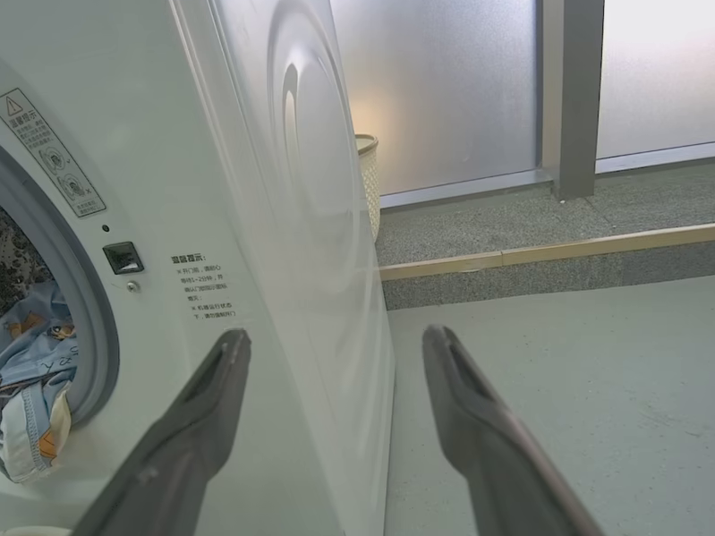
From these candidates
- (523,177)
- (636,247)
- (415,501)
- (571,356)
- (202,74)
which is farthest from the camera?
(523,177)

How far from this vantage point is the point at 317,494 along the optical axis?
0.375m

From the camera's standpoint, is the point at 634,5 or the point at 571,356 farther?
the point at 634,5

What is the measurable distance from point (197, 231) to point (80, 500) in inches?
14.13

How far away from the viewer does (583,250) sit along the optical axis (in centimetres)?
97.9

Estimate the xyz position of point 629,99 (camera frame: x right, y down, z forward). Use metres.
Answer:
(0.675, -0.419, 1.130)

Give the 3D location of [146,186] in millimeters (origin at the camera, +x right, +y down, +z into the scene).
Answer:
(-125, -48, 254)

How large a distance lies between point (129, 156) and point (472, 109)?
106.6 centimetres

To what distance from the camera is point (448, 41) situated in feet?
3.570

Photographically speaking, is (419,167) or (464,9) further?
(419,167)

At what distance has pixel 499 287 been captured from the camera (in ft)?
3.417

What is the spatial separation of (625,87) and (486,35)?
0.374m

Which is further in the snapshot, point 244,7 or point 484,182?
point 484,182

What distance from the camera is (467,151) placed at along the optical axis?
122.0 cm

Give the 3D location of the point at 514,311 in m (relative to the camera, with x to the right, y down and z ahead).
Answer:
(0.345, 0.098, 1.000)

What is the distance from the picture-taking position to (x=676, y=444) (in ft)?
2.115

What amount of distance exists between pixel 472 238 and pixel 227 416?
1.044m

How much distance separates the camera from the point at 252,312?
289 millimetres

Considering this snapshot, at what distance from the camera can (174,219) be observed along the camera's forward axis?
262 mm

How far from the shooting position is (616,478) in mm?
615

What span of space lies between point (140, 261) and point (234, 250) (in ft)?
0.268

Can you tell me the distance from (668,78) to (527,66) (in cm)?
34.4

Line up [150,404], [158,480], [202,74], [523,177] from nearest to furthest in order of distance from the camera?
1. [158,480]
2. [202,74]
3. [150,404]
4. [523,177]
